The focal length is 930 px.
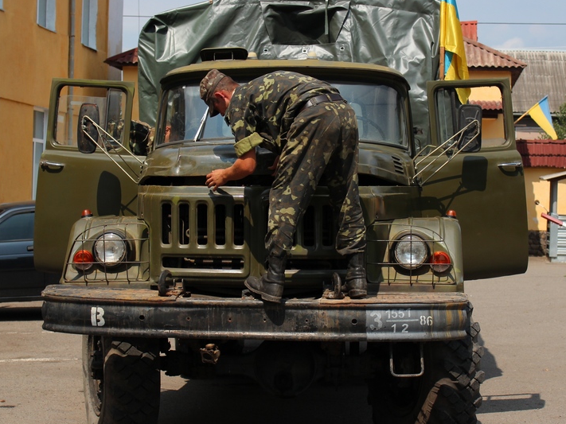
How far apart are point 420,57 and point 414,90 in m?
0.31

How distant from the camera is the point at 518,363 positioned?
8935 millimetres

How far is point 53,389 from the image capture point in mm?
7524

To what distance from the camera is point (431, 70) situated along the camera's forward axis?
26.8ft

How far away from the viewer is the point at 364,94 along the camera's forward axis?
21.4ft

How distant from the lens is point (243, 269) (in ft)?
17.4

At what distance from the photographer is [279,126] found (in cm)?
524

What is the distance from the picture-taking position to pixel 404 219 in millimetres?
5663

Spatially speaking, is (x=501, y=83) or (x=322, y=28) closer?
(x=501, y=83)

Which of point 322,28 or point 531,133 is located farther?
point 531,133

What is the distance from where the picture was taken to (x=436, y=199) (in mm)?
6626

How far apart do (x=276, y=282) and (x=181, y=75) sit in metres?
2.27

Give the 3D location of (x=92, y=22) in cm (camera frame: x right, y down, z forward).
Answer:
(-461, -459, 2270)

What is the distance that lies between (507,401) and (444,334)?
2646mm

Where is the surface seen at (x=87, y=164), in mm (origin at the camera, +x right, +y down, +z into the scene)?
(-1450, -355, 6970)

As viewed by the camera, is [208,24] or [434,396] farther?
[208,24]

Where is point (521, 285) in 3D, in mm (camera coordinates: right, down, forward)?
(4187, 1284, 16347)

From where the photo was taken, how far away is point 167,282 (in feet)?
16.8

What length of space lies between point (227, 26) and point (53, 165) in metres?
2.18

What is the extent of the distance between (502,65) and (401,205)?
17.9m

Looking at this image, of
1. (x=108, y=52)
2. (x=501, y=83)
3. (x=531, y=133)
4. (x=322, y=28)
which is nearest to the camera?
(x=501, y=83)

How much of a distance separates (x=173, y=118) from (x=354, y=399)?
2.68m

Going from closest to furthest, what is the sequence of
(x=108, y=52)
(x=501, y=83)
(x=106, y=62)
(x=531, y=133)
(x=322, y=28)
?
(x=501, y=83)
(x=322, y=28)
(x=106, y=62)
(x=108, y=52)
(x=531, y=133)
